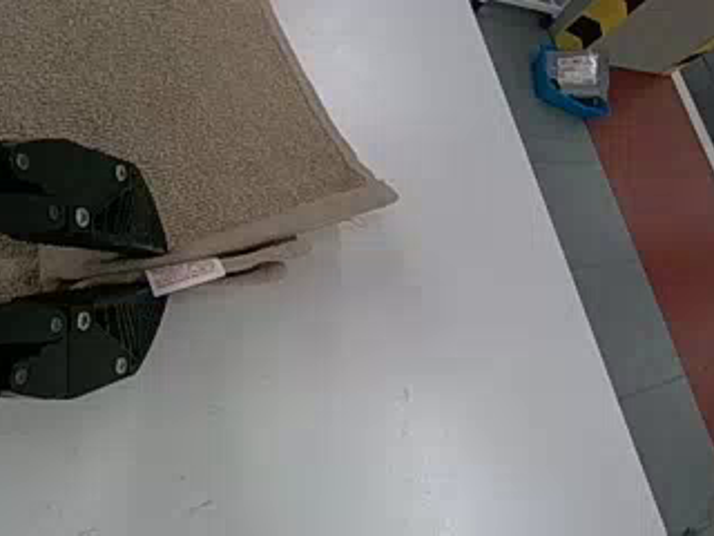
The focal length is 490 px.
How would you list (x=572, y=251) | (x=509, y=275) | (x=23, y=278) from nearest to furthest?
(x=23, y=278), (x=509, y=275), (x=572, y=251)

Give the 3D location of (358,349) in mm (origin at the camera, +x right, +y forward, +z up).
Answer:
(0, 252, -42)

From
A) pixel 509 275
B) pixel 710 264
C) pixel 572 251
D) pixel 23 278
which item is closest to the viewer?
pixel 23 278

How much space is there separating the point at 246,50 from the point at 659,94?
269.7 cm

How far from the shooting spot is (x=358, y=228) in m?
0.277

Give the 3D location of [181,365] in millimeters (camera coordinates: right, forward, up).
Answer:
(-77, 209, -43)

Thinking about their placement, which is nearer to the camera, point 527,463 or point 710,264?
point 527,463

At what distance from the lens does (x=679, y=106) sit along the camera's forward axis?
96.28 inches

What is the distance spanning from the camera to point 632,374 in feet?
5.399

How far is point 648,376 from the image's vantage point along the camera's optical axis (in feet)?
5.507

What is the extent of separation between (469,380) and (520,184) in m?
0.156

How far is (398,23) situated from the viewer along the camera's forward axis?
1.153 feet

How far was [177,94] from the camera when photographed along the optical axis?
0.779 feet

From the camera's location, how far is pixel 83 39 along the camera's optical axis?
22.2 cm

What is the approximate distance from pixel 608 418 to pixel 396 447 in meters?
0.161

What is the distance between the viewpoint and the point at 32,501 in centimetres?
16.9

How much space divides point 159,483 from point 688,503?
6.205 feet

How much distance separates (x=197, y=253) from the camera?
0.202 m

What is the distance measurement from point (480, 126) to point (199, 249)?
23.9cm

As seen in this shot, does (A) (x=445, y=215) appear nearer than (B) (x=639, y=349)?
Yes

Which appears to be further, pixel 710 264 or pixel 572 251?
pixel 710 264

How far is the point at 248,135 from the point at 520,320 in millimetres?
200

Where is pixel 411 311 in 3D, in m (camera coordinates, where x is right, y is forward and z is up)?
(0.030, 0.275, -0.024)
